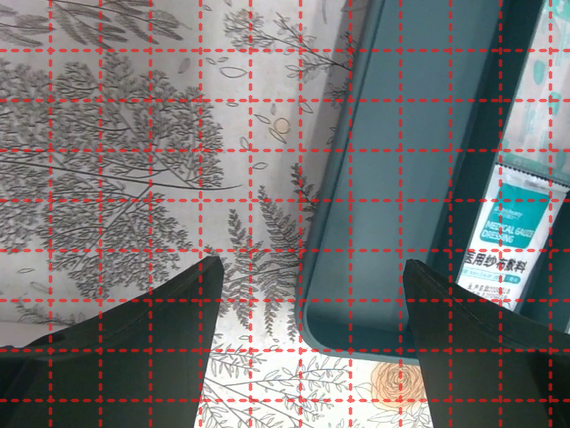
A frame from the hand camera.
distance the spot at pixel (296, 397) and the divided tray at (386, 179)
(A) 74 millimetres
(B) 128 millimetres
(B)
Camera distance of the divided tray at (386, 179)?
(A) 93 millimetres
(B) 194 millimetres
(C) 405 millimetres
(B)
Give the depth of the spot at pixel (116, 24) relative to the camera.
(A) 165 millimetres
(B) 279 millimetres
(A)
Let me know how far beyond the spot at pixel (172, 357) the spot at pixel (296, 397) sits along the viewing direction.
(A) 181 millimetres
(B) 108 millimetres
(B)
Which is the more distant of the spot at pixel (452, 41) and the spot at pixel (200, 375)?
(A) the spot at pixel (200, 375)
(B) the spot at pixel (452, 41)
(B)
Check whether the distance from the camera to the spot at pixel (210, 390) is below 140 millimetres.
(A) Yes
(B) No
(B)
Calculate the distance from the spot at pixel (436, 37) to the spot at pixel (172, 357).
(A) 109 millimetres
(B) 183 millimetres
(B)
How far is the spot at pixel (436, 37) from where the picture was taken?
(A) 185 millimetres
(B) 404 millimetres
(A)
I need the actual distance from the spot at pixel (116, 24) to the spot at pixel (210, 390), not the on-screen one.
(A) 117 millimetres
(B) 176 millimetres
(B)
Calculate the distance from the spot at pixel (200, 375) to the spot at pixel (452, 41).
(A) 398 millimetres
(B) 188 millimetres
(B)
